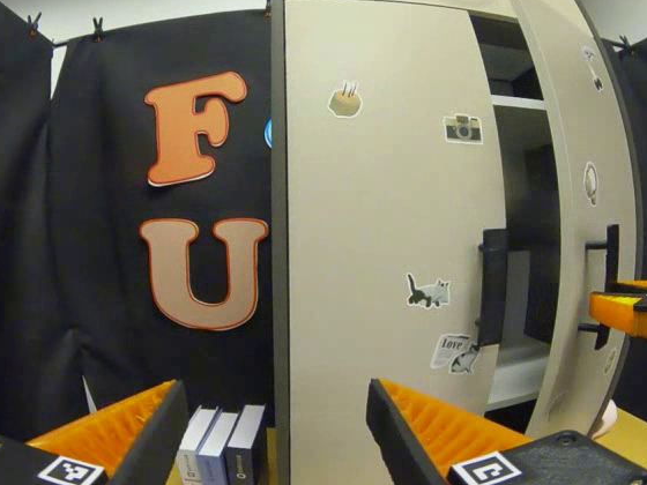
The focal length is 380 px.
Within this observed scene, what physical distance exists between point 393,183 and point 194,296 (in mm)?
639

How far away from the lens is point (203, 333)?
0.86 meters

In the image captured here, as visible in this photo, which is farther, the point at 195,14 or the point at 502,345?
the point at 195,14

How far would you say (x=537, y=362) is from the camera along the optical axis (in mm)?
563

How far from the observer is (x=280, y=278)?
38.0 centimetres

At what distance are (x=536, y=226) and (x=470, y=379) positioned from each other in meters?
0.45

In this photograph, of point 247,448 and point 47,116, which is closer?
point 247,448

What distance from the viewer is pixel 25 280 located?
65.3 cm

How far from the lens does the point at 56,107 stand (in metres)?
0.76

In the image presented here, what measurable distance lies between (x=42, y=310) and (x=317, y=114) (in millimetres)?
821

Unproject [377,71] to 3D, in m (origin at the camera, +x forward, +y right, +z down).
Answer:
(0.386, 0.068, -0.225)

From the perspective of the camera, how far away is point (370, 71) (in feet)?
1.26

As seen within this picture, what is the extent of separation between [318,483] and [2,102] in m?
1.05

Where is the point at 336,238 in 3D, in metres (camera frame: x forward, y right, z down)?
(0.385, 0.014, -0.005)

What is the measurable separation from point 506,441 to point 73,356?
101.1cm

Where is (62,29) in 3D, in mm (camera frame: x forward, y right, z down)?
(892, -954, -883)

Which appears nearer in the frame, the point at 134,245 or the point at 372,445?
the point at 372,445

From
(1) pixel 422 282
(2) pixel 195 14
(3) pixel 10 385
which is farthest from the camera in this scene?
(2) pixel 195 14

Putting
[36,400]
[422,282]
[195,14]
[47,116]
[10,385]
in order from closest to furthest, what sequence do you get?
[422,282], [10,385], [36,400], [47,116], [195,14]

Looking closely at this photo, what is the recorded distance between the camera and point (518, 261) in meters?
0.72

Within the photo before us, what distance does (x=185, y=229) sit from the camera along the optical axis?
32.82 inches

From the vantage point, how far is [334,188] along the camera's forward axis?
38.3 cm

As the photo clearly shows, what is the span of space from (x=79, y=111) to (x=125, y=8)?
1.805ft
